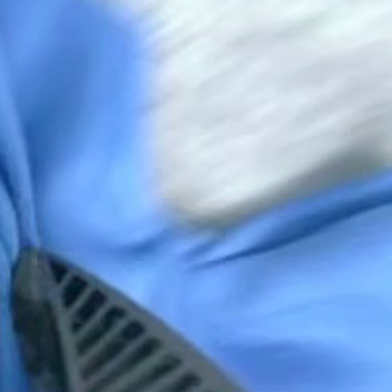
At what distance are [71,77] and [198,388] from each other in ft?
0.20

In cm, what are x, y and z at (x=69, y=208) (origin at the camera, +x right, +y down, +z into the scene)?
(-2.0, 0.2, 14.1)

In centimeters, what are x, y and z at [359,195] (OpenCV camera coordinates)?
(2.7, 0.0, 15.6)

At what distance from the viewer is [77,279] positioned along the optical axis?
0.12 meters

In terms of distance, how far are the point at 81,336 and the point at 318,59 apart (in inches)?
3.08

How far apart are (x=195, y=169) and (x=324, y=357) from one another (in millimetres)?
38

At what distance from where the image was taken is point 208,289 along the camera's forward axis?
0.484 ft

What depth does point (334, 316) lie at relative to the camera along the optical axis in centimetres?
15.2

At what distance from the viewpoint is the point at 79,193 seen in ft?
0.46

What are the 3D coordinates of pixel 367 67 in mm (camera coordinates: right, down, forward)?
(31, -23, 165)

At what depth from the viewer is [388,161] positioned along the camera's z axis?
0.17 metres

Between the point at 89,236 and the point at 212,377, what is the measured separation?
0.05m

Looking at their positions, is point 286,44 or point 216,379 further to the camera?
point 286,44

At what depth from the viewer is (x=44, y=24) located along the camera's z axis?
0.14m

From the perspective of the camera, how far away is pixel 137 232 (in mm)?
146

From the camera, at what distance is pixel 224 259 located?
14.9 centimetres

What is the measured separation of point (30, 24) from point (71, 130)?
1.8 cm

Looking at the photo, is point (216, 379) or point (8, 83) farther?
point (8, 83)

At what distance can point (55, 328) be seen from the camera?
0.370 ft
